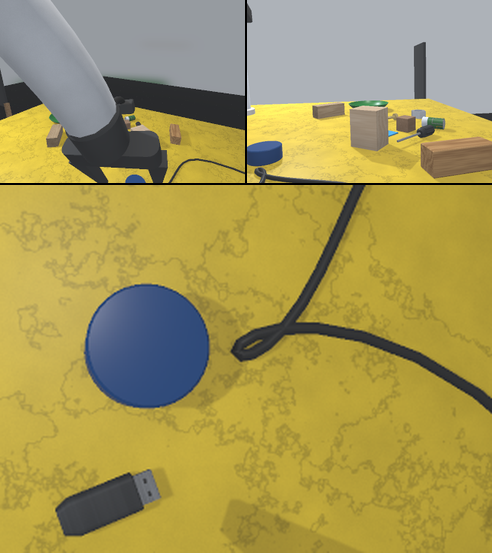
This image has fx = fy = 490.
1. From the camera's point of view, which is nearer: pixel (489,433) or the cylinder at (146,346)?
cylinder at (146,346)
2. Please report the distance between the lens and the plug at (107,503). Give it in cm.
21.1
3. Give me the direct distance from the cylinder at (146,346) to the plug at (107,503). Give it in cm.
7.2
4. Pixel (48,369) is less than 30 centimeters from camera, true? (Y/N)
Y
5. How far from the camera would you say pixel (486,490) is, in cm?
29.2
